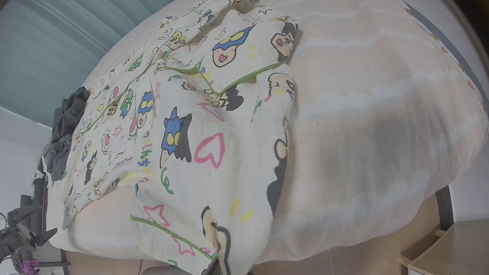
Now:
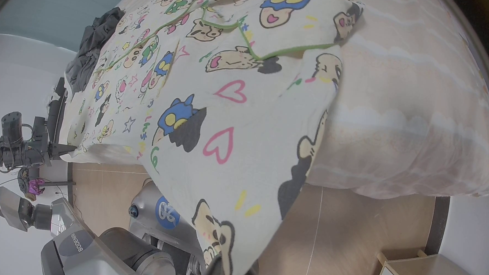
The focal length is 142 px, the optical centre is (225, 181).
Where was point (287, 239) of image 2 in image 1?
out of view
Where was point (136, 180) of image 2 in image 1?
[132, 260]
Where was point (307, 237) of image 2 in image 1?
out of view
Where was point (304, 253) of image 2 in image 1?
out of view
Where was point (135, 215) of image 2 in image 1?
out of view
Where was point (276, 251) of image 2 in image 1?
out of view
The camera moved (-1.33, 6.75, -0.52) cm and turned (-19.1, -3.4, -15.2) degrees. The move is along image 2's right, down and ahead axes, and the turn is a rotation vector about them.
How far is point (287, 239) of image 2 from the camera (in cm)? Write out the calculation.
Match in image 1: out of view, so can't triangulate
Depth: about 48.0 cm
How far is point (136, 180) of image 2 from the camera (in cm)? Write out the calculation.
Match in image 1: (132, 260)
Lens distortion: too large to triangulate
Depth: about 83.5 cm
